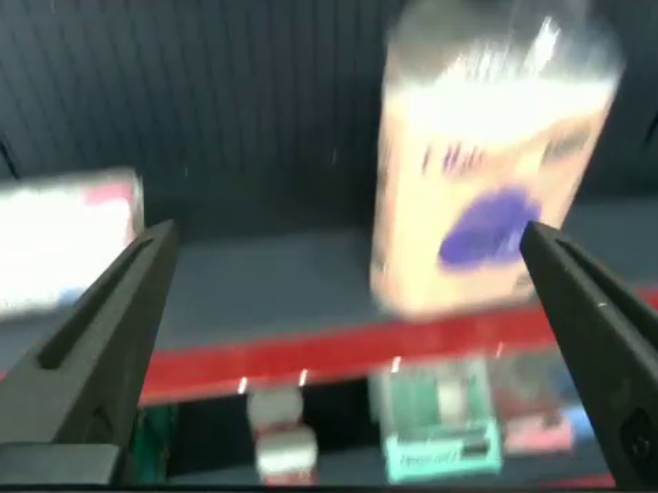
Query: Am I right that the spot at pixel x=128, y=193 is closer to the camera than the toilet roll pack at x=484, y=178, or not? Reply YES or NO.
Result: NO
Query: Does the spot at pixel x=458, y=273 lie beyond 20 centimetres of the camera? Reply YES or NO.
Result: YES
